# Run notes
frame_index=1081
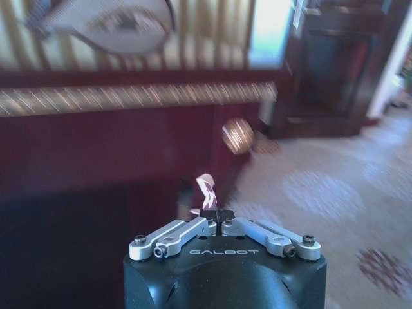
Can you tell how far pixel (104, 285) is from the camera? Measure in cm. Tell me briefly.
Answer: Roughly 81 cm from the viewpoint.
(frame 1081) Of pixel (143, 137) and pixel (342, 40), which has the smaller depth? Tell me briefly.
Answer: Looks like pixel (143, 137).
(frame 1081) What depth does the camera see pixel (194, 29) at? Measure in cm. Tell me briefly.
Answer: About 232 cm from the camera.
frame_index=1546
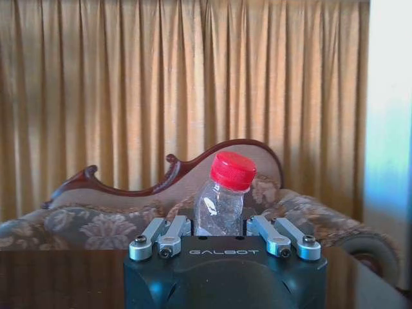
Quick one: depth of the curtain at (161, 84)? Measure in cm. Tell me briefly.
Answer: It's roughly 227 cm from the lens.
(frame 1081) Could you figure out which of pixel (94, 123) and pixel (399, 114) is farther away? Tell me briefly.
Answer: Pixel (399, 114) is further away.
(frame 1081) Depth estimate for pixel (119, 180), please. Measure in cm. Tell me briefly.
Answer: Maybe 34 cm.
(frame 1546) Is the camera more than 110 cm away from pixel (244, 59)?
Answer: yep
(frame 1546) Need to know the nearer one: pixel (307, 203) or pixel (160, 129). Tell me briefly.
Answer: Pixel (307, 203), by the look of it.
